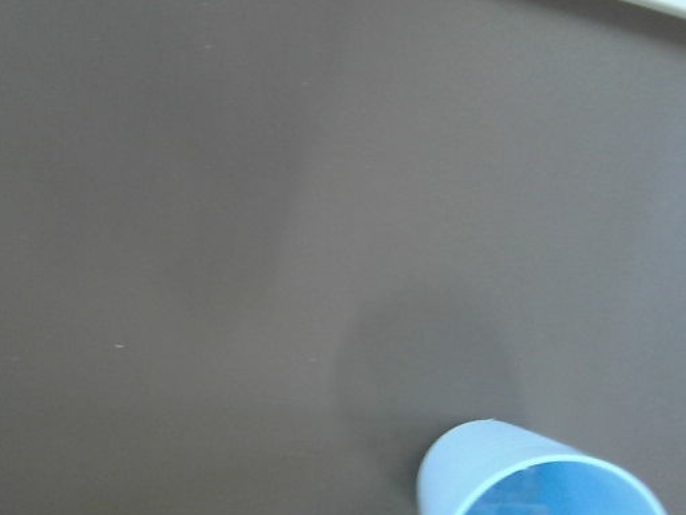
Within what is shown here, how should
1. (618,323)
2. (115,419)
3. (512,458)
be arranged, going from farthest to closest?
(618,323) → (115,419) → (512,458)

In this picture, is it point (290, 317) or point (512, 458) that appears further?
point (290, 317)

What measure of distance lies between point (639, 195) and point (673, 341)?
6.7 centimetres

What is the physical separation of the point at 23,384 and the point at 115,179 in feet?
0.314

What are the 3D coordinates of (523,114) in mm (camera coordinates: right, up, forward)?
(80, 63, 280)

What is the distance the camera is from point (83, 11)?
26.4cm

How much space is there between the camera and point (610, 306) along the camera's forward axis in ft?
0.925

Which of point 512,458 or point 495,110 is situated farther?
point 495,110

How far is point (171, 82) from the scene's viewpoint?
266mm

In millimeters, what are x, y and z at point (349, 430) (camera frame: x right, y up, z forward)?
(3, -75, 270)

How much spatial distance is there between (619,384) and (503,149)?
0.382 ft

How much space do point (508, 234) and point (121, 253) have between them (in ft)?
0.555

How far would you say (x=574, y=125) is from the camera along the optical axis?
0.924ft

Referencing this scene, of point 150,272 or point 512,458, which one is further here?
point 150,272

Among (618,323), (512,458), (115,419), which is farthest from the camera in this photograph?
(618,323)

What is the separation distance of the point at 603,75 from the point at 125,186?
0.711 feet

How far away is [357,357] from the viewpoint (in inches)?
10.68

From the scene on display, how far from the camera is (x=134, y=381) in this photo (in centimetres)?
26.3

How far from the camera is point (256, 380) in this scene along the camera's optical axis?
0.267 meters

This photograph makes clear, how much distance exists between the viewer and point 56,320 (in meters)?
0.260

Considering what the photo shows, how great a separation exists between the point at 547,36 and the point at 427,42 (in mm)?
54

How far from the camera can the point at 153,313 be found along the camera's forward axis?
0.866 ft

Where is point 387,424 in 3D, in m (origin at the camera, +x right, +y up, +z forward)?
(0.019, -0.073, 0.272)
